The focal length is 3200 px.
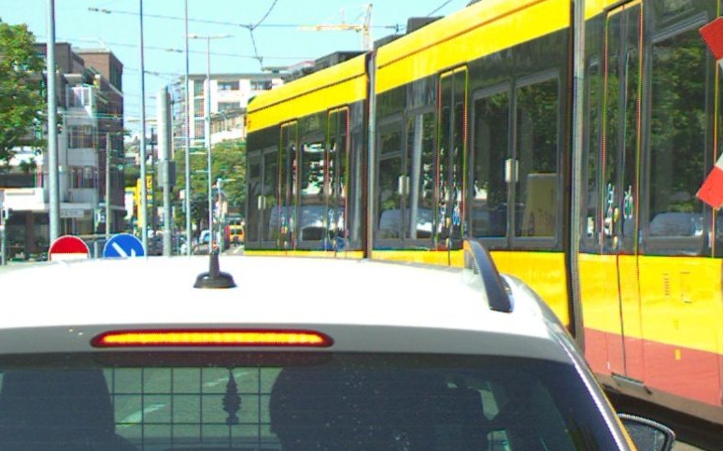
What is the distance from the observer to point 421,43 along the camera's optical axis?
31870mm

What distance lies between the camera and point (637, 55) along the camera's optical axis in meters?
20.8

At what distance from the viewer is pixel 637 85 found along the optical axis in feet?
68.4

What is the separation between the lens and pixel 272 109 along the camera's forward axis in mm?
44445

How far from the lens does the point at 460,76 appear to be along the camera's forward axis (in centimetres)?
2931

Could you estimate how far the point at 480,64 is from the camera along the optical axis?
28282mm

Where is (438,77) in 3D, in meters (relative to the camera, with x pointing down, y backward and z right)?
(-1.41, -30.69, 0.74)

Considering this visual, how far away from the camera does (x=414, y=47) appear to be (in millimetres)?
32423

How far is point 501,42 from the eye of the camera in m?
27.1

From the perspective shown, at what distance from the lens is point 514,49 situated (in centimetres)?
2630
